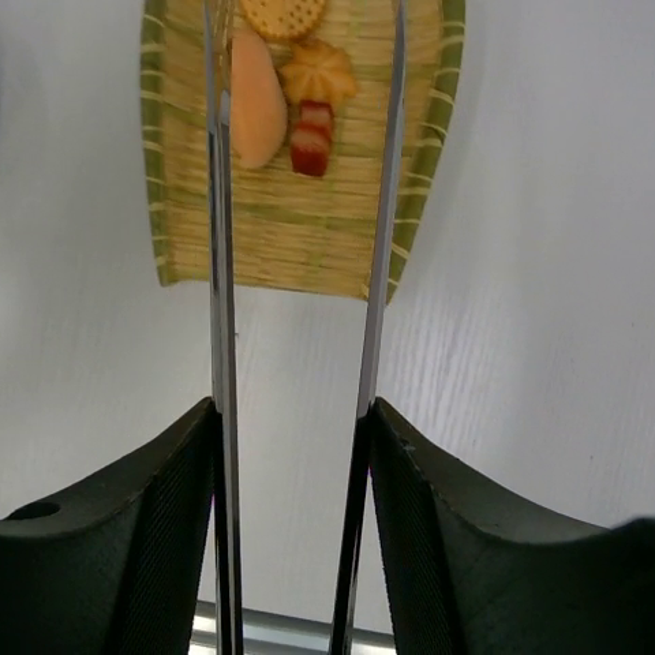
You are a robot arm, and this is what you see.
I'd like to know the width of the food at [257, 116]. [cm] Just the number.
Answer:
2.9
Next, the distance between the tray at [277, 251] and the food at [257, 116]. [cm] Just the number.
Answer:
7.5
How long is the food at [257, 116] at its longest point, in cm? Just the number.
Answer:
7.4
